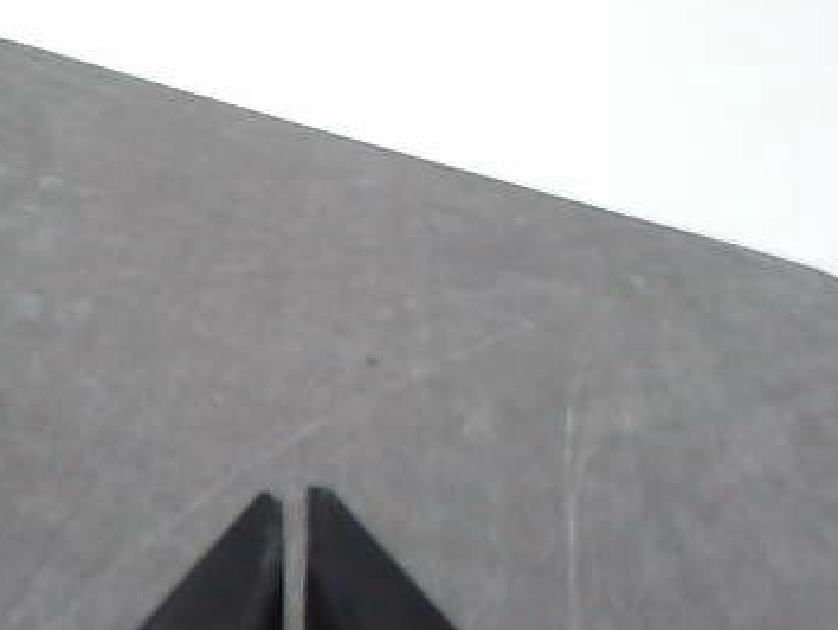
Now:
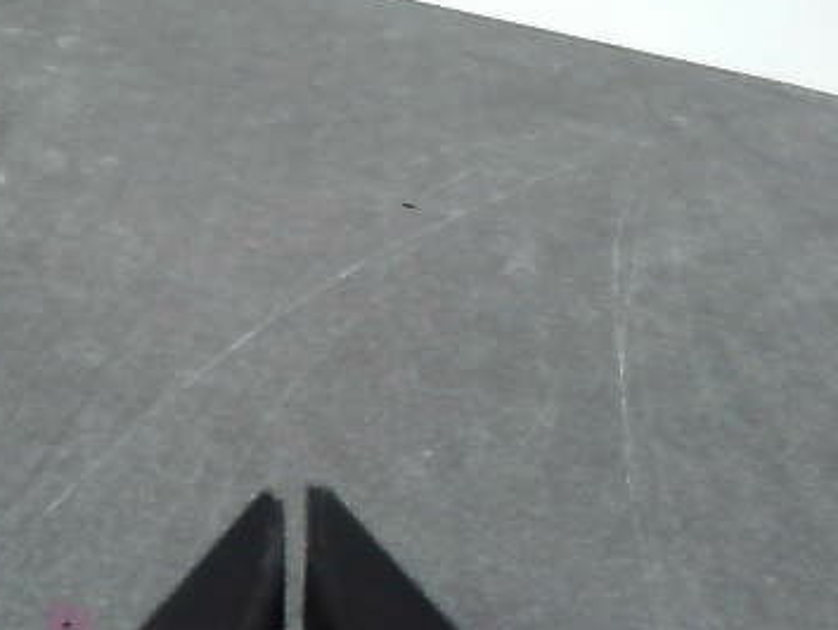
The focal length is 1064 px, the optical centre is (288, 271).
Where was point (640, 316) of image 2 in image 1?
[590, 484]
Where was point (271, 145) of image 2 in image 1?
[240, 295]
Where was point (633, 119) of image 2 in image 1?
[591, 278]
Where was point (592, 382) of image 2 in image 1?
[541, 553]
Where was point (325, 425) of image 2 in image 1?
hidden
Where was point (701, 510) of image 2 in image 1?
out of view
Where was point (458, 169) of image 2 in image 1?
[420, 324]
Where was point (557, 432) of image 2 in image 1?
[505, 606]
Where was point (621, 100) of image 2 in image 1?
[581, 258]
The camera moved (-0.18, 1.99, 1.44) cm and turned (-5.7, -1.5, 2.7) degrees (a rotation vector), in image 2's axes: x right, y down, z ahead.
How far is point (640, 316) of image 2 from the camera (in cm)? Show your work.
In image 1: (590, 484)
Lens distortion: small
Without the rotation = (590, 484) rotated by (5.7, 1.5, -2.7) degrees = (623, 362)
Shift in y = 362 - 316 = 46 px
Pixels from centre = 362 - 271 = 91 px
Depth = (focal length * move down - pixels from centre * move ahead) / shift = (1064 * 1.99 - 91 * 1.44) / 46 = (2117.36 - 131.04) / 46 = 1986.32 / 46 = 43.2 cm
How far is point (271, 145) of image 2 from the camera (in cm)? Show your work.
In image 1: (240, 295)
Lens distortion: small
Without the rotation = (240, 295) rotated by (5.7, 1.5, -2.7) degrees = (266, 191)
Shift in y = 191 - 145 = 46 px
Pixels from centre = 191 - 271 = -80 px
Depth = (focal length * move down - pixels from centre * move ahead) / shift = (1064 * 1.99 - (-80) * 1.44) / 46 = (2117.36 - (-115.2)) / 46 = 2232.56 / 46 = 48.5 cm
